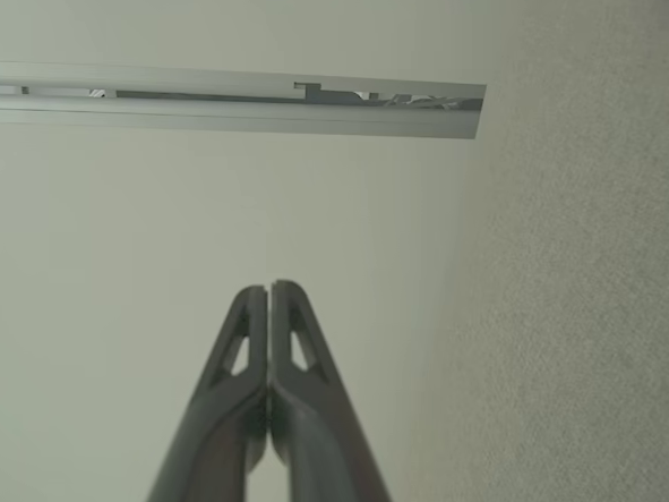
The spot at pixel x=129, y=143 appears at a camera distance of 73 cm.
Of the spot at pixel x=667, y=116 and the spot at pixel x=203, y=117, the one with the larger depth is the spot at pixel x=203, y=117.
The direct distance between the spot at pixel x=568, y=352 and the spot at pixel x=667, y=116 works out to 11 cm.
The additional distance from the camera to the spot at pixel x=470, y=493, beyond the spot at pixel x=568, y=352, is 11 cm.
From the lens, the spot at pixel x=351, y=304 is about 87 cm away.
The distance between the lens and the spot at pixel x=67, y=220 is 78 cm.
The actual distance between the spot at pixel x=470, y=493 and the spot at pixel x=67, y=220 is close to 65 cm.
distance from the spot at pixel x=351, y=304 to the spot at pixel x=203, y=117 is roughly 36 cm
